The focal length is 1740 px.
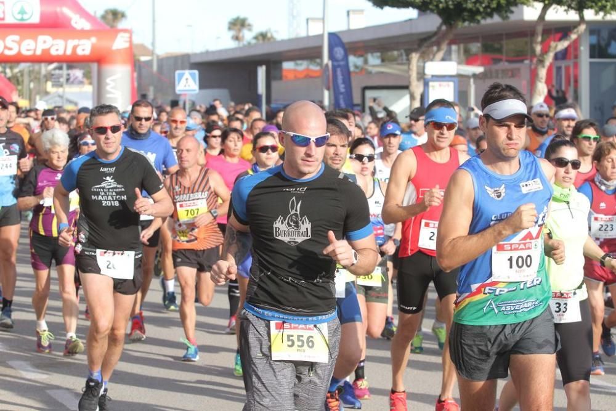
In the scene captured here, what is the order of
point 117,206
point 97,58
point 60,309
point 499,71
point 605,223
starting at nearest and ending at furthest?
point 117,206 < point 605,223 < point 60,309 < point 97,58 < point 499,71

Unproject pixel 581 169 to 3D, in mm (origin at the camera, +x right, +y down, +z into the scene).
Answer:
(2449, -320, 15571)

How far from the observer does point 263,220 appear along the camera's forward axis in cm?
803

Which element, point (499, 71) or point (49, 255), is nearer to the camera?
point (49, 255)

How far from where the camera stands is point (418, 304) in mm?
11950

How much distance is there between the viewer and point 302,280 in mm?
8024

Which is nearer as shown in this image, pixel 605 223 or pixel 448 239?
pixel 448 239

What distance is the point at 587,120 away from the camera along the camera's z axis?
15.9 meters

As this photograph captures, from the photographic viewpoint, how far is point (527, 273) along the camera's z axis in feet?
26.3

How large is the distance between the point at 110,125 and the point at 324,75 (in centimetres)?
3520

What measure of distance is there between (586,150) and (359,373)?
368 cm

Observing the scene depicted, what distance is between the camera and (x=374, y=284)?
40.8 feet

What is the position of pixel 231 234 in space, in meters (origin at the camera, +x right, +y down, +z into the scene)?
(-0.37, 0.14, 8.55)

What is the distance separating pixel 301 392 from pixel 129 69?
1136 inches

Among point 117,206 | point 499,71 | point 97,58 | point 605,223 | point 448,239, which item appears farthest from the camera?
point 499,71

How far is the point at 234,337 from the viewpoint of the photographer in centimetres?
1699

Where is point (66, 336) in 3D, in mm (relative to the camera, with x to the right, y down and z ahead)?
(-2195, 1194, 15810)

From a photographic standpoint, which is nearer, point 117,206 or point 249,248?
point 249,248

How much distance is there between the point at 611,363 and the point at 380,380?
222 cm

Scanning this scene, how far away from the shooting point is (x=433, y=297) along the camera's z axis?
68.5ft

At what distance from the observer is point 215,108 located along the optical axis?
42.5 metres

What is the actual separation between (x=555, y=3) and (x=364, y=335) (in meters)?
32.8

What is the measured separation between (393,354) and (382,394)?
115 cm
